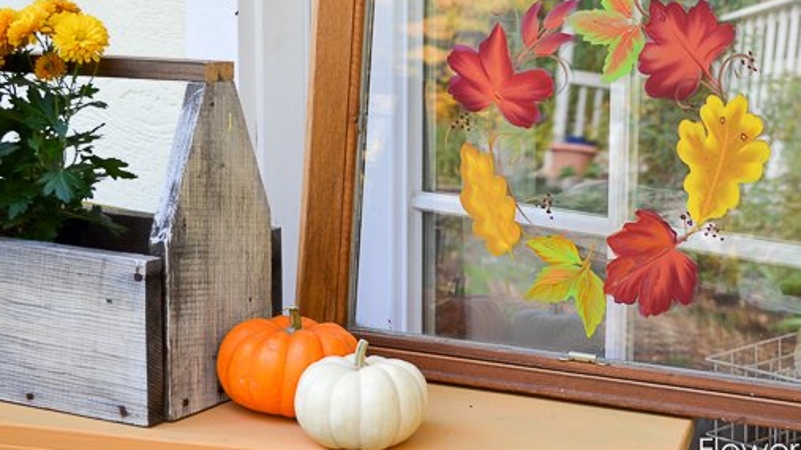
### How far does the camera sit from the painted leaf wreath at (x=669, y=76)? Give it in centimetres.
Roughly 179.7 centimetres

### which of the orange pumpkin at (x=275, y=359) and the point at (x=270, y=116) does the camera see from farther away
The point at (x=270, y=116)

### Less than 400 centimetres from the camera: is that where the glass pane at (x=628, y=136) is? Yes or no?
Yes

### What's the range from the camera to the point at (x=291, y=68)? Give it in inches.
Roughly 83.7 inches

